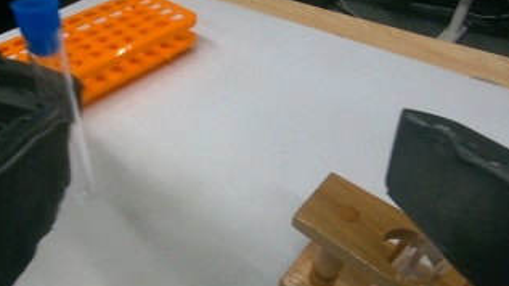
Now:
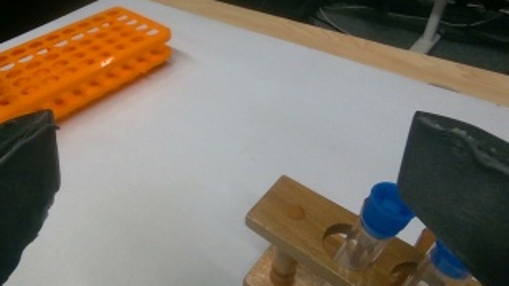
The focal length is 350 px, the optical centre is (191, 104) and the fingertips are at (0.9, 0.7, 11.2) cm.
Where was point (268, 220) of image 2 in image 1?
[319, 222]
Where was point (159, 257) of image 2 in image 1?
[188, 253]
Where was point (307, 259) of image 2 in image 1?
[363, 266]
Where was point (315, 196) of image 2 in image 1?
[370, 197]
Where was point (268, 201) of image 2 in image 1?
[318, 201]
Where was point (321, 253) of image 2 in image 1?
[380, 260]
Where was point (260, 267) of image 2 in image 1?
[298, 268]
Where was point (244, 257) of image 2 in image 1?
[280, 257]
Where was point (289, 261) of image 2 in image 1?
[336, 264]
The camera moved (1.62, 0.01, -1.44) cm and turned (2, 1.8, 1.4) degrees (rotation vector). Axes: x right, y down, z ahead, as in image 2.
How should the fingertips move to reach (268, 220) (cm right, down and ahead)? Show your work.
In image 1: (319, 222)
Lens distortion: small
Without the rotation = (319, 222) rotated by (-2, -1.8, -1.4) degrees = (311, 231)
Disparity in x = 311 − 268 = 43 px
Pixels from centre = 311 − 191 = 120 px
Depth = (focal length × move right − pixels from centre × move ahead) ÷ disparity = (350 × 1.62 − 120 × (-1.44)) ÷ 43 = (567 − (-172.8)) ÷ 43 = 739.8 ÷ 43 = 17.2 cm
Right of the camera = (x − centre x) × depth ÷ focal length = (268 − 191) × 17.2 ÷ 350 = 3.8 cm
Down from the camera = (y − centre y) × depth ÷ focal length = (220 − 104) × 17.2 ÷ 350 = 5.7 cm
From the fingertips = (right, down, depth) − fingertips = (3.8, 5.7, 17.2) − (0.9, 0.7, 11.2) = (2.9, 5.0, 6.0) cm
Between the fingers? no
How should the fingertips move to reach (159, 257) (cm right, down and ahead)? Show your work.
In image 1: (188, 253)
Lens distortion: small
Without the rotation = (188, 253) rotated by (-2, -1.8, -1.4) degrees = (181, 268)
Disparity in x = 181 − 159 = 22 px
Pixels from centre = 181 − 191 = -10 px
Depth = (focal length × move right − pixels from centre × move ahead) ÷ disparity = (350 × 1.62 − (-10) × (-1.44)) ÷ 22 = (567 − 14.4) ÷ 22 = 552.6 ÷ 22 = 25.1 cm
Right of the camera = (x − centre x) × depth ÷ focal length = (159 − 191) × 25.1 ÷ 350 = -2.3 cm
Down from the camera = (y − centre y) × depth ÷ focal length = (257 − 104) × 25.1 ÷ 350 = 11.0 cm
From the fingertips = (right, down, depth) − fingertips = (-2.3, 11.0, 25.1) − (0.9, 0.7, 11.2) = (-3.2, 10.3, 13.9) cm
Between the fingers? no
